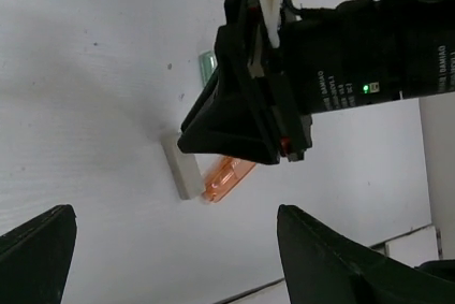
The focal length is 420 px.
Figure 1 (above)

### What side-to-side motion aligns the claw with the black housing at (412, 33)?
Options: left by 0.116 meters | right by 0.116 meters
right by 0.116 meters

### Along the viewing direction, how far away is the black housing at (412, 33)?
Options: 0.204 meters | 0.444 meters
0.204 meters

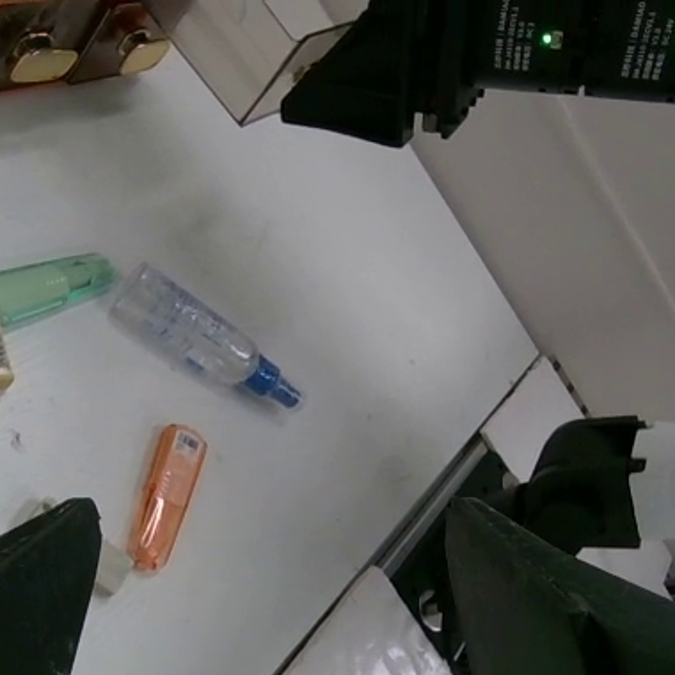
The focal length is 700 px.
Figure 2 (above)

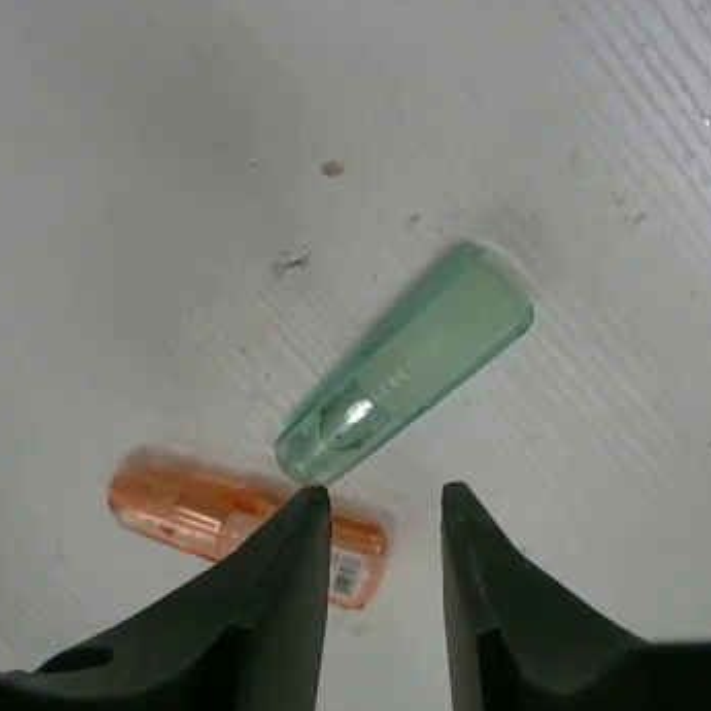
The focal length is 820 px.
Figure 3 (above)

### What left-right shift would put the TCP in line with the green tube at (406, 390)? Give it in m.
right by 0.004 meters

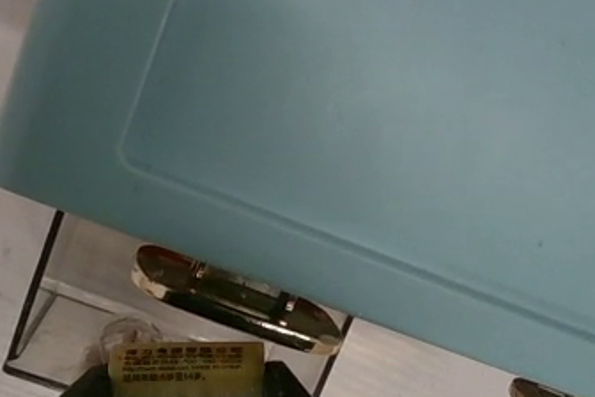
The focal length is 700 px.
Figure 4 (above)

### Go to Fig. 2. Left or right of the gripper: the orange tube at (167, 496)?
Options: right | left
left

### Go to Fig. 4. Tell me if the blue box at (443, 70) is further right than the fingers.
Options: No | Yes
Yes

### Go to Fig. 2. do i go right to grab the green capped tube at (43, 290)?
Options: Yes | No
No

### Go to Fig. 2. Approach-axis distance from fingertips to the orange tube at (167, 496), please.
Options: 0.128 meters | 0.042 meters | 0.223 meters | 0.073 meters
0.128 meters

